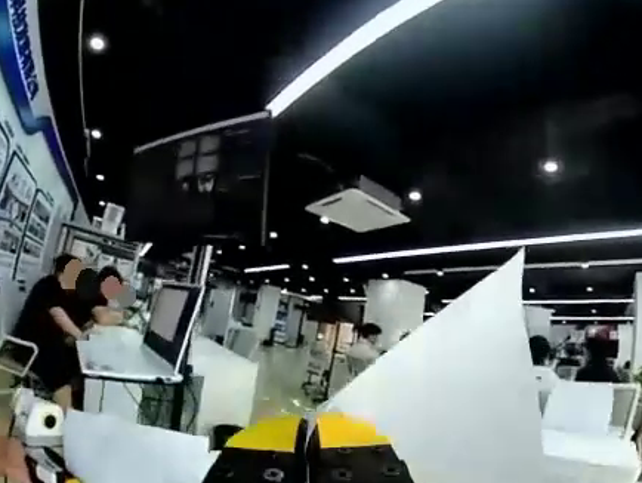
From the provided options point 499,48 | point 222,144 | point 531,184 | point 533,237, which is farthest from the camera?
point 533,237

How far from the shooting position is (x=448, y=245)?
4394mm

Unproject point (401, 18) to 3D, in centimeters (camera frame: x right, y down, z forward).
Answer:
(41.4, -113.6, 124.3)

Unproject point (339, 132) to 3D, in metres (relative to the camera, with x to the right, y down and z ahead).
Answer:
(0.181, -1.036, 2.836)

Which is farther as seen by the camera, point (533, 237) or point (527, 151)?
point (533, 237)

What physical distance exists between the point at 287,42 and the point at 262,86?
541 millimetres

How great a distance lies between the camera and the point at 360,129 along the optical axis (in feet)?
9.015

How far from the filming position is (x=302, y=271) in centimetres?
578.2

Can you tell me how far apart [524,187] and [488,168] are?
54.3 centimetres

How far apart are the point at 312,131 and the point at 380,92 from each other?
31.97 inches

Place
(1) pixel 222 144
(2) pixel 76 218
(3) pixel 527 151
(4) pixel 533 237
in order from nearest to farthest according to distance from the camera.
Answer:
(1) pixel 222 144 < (3) pixel 527 151 < (4) pixel 533 237 < (2) pixel 76 218

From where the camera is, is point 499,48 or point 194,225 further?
point 499,48

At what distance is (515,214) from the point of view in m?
3.365

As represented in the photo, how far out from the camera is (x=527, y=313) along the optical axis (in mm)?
2527

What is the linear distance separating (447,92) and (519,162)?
1.117 meters

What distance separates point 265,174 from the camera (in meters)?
0.747

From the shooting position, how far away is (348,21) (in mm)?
1709

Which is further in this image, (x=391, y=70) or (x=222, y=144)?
(x=391, y=70)

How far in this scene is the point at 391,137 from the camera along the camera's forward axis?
9.052ft

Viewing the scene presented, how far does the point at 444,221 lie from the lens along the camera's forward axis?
156.13 inches

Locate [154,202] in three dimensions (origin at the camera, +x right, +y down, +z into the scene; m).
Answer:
(-0.527, -0.137, 0.891)

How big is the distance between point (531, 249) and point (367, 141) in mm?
3301

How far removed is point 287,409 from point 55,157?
4.297 metres
